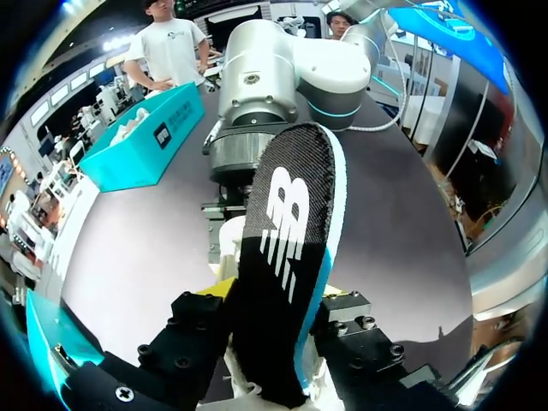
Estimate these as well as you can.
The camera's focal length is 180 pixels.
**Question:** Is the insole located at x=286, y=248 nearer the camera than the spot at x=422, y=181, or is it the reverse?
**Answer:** insole located at x=286, y=248

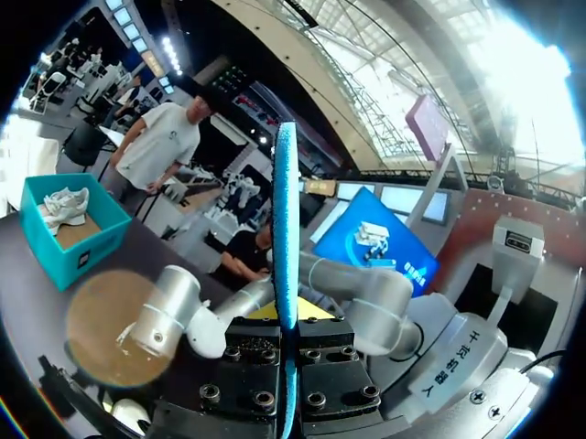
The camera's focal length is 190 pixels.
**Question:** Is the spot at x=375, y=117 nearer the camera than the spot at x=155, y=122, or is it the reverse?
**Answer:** spot at x=155, y=122

